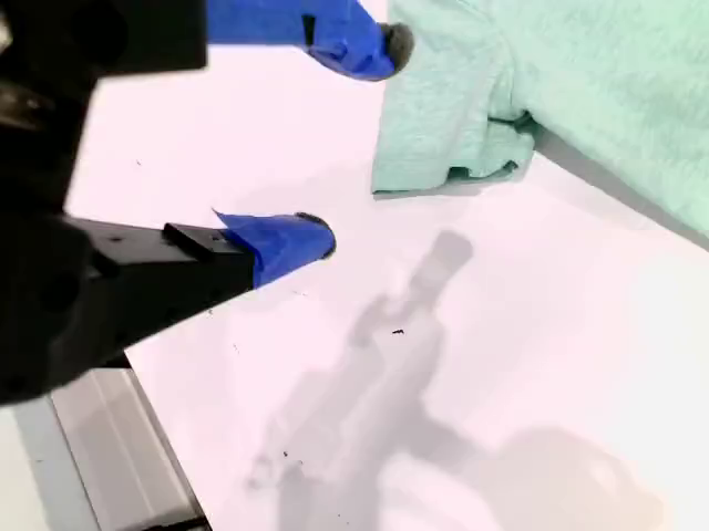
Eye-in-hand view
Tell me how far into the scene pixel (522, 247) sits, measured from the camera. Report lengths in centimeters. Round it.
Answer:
16 centimeters
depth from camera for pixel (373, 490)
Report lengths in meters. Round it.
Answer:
0.18 meters
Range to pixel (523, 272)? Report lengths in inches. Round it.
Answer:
6 inches
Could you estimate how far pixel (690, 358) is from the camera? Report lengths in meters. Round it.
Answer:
0.13 meters
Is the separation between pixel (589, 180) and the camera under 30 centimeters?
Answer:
yes
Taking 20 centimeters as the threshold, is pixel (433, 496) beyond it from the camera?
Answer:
no
